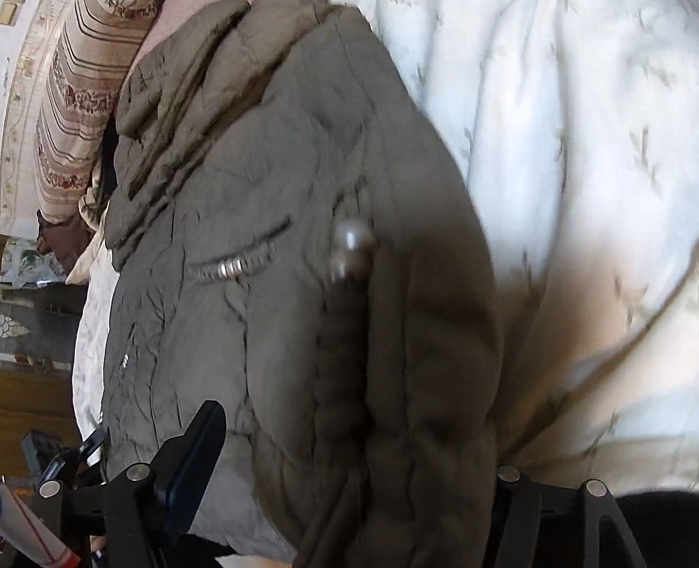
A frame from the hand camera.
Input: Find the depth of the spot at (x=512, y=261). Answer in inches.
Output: approximately 3.9 inches
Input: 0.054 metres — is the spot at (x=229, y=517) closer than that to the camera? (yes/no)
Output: no
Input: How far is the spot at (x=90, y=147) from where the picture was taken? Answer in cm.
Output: approximately 59.9 centimetres
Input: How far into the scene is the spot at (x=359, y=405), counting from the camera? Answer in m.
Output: approximately 0.075 metres
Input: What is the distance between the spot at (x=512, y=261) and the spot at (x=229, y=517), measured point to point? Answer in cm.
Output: approximately 16.5 centimetres
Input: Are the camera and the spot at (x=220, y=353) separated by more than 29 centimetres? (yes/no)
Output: no
